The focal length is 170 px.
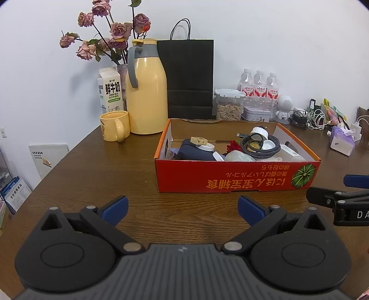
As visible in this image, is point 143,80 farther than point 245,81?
No

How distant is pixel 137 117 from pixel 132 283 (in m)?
0.53

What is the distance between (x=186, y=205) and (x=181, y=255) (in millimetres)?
234

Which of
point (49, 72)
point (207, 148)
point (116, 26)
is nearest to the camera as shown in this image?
point (207, 148)

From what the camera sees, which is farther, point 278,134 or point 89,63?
point 89,63

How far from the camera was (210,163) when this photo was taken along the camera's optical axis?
0.893 ft

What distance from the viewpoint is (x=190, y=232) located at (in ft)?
0.77

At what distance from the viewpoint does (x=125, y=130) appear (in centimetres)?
52.3

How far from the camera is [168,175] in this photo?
0.29 meters

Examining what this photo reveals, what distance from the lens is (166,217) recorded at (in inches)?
10.22

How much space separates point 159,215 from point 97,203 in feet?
0.39

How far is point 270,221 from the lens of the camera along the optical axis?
76mm

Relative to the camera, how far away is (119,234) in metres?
0.07

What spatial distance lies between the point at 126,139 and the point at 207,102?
1.087 feet

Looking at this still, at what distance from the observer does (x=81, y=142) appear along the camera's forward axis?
1.688 feet

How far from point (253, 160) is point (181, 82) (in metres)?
0.44

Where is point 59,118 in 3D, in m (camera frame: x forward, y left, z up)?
(0.792, 0.720, 0.206)

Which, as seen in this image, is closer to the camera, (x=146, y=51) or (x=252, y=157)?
(x=252, y=157)

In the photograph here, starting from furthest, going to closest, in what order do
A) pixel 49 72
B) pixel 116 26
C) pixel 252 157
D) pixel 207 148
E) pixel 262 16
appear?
pixel 49 72 > pixel 262 16 > pixel 116 26 > pixel 207 148 > pixel 252 157

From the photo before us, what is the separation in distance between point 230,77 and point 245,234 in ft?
2.47

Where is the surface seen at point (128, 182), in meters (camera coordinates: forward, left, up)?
(0.336, 0.113, -0.058)

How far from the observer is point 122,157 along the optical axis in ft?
1.39

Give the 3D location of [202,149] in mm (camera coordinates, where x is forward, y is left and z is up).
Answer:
(359, -41, 10)
